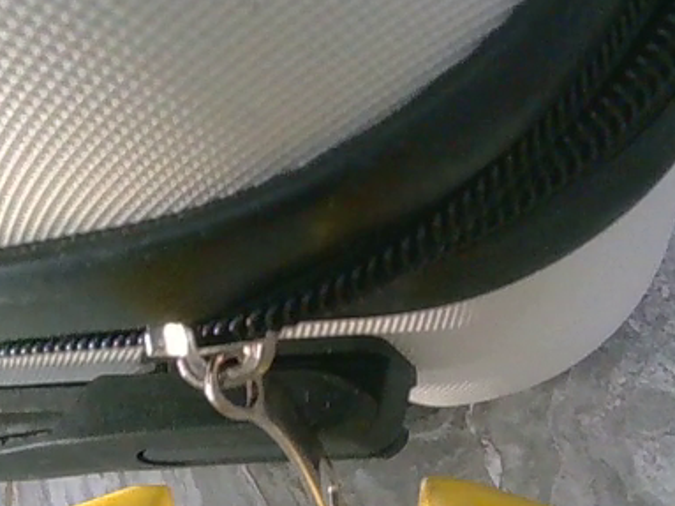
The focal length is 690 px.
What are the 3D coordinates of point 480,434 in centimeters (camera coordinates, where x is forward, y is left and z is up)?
(16.2, -3.3, -4.2)

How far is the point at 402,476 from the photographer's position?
0.164 m

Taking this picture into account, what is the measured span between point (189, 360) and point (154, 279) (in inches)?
0.42

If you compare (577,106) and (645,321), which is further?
(645,321)

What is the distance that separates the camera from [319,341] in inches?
3.25

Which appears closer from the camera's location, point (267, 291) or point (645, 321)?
point (267, 291)

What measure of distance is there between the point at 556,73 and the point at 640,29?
0.42 inches

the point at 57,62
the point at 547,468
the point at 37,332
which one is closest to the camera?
the point at 57,62

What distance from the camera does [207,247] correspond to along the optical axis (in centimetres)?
6.5

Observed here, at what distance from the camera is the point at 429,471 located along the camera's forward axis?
162 mm

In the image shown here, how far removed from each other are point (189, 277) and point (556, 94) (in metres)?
0.039

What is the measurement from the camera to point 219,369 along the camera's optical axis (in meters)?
0.074

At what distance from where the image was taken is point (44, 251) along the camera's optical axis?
2.61 inches

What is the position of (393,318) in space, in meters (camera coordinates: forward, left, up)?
(0.080, -0.006, -0.008)

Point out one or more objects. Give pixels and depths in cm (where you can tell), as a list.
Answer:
- zipper band (517,208)
- slider (185,342): 7.1 cm

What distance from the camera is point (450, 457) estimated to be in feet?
0.532

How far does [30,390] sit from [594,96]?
7.6 cm

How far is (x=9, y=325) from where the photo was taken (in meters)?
0.074
